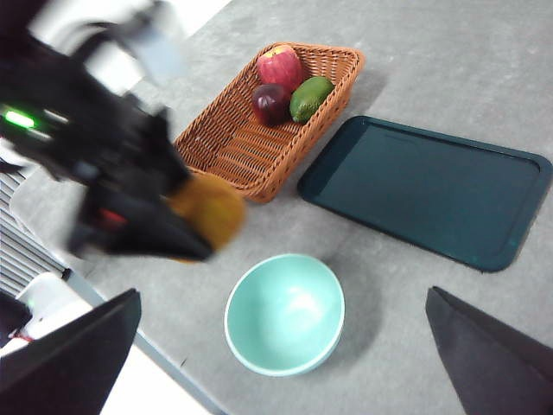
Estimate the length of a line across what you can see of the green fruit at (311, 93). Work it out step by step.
Physical span ≈ 7.4 cm
Edges: (292, 118), (324, 77)
Span in pixels = √((324 − 292)² + (118 − 77)²) = 52 px
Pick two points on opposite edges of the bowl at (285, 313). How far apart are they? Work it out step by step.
Physical span ≈ 11.8 cm
Edges: (284, 254), (284, 376)
Span in pixels = 376 − 254 = 122 px
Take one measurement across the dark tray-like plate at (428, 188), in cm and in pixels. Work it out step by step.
Physical span ≈ 26.9 cm
Edges: (328, 142), (532, 222)
Span in pixels = √((532 − 328)² + (222 − 142)²) = 219 px
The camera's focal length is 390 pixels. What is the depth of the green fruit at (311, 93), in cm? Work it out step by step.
Distance = focal length × physical span / span in pixels = 390 × 7.4 / 52 = 55.5 cm
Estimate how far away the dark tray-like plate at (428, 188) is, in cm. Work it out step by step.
Distance = focal length × physical span / span in pixels = 390 × 26.9 / 219 = 47.9 cm
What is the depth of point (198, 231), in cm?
26.9
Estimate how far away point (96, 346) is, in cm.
9.8
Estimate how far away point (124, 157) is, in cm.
24.7
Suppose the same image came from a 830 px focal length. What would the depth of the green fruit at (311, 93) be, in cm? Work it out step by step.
Distance = focal length × physical span / span in pixels = 830 × 7.4 / 52 = 118.1 cm
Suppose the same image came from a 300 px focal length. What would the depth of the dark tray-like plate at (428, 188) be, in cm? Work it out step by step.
Distance = focal length × physical span / span in pixels = 300 × 26.9 / 219 = 36.8 cm
